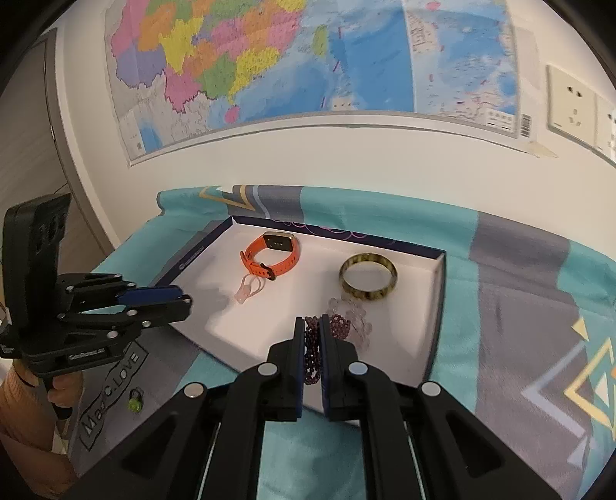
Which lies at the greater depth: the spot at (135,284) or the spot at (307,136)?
the spot at (307,136)

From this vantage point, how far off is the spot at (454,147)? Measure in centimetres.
21.9 cm

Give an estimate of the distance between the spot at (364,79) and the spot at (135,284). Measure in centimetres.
32.9 cm

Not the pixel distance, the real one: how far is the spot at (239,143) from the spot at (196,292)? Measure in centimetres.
25.7 cm

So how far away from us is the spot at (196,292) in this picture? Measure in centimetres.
26.8 cm

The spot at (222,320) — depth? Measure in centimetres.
23.3 cm

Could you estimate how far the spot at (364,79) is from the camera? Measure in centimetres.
21.2 cm

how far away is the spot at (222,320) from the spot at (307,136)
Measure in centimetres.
26.5 cm

